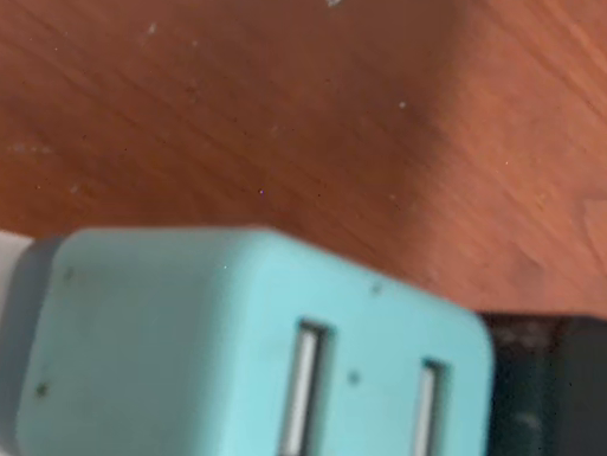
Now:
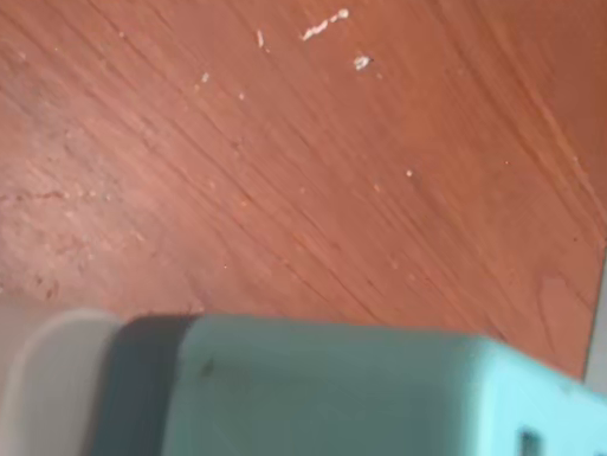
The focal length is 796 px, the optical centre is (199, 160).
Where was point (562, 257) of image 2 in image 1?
out of view
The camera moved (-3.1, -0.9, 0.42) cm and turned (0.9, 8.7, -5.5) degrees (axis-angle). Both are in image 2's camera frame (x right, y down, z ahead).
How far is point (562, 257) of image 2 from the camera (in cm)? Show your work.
Same point in image 1: out of view, so can't triangulate
Estimated depth ≈ 26.2 cm
